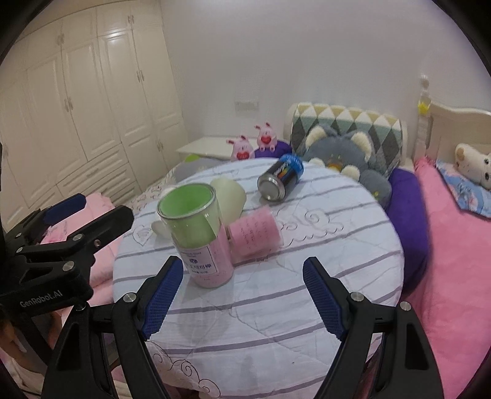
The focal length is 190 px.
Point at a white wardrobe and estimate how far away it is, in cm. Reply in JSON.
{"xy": [91, 117], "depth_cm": 120.3}
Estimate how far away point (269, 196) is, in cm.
39.1
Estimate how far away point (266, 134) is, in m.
0.992
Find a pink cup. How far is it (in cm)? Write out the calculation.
Pixel: (254, 233)
Edges: (247, 214), (260, 251)
Apparent size = sqrt((260 - 247)^2 + (251 - 214)^2) = 39 px
True size: about 5.7 cm
Depth = focal length * true size / apparent size = 190 * 5.7 / 39 = 27.8 cm
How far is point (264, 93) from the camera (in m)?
1.243
